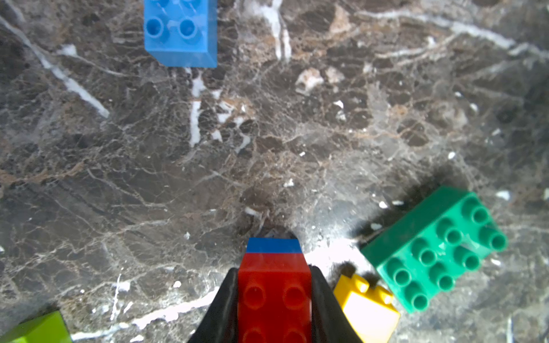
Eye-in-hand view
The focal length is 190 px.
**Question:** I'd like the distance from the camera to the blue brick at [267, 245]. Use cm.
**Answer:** I'd estimate 10.9 cm.

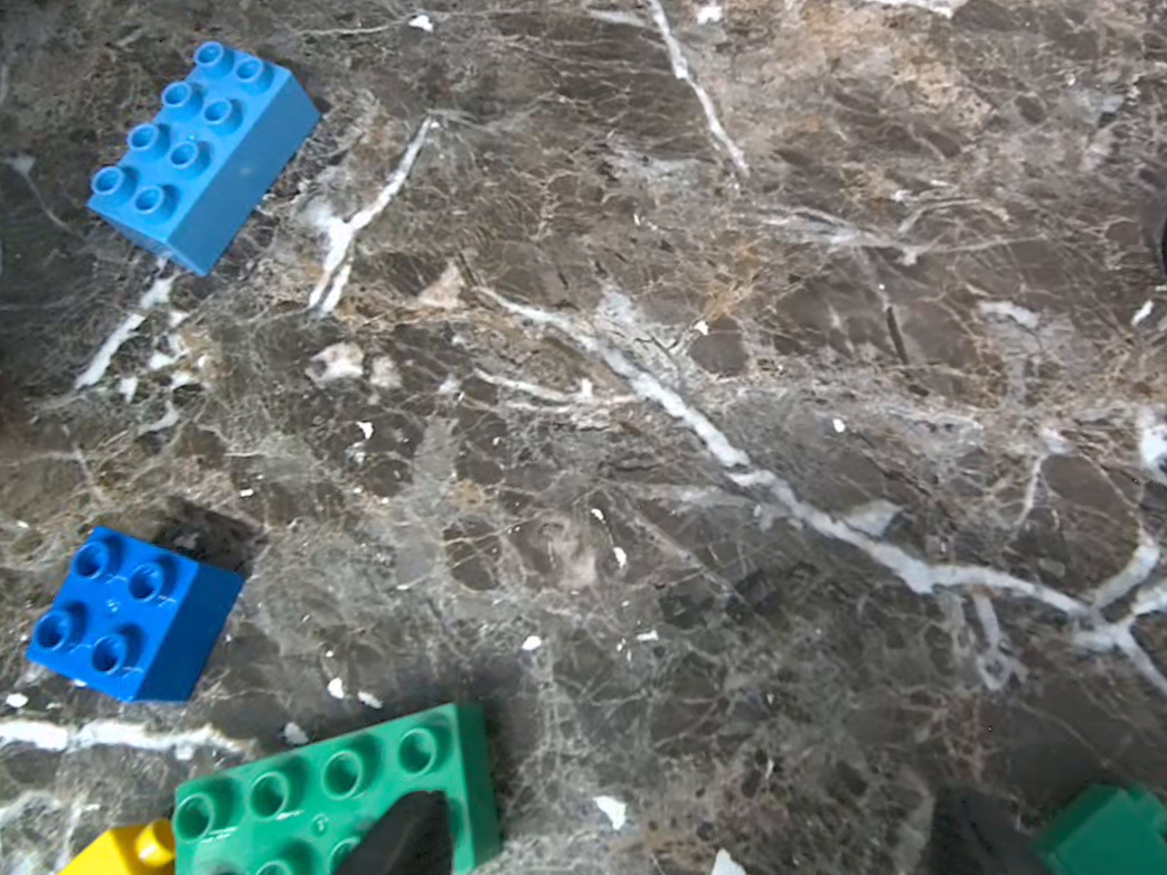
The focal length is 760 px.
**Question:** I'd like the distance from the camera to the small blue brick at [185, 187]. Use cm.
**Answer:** I'd estimate 22.4 cm.

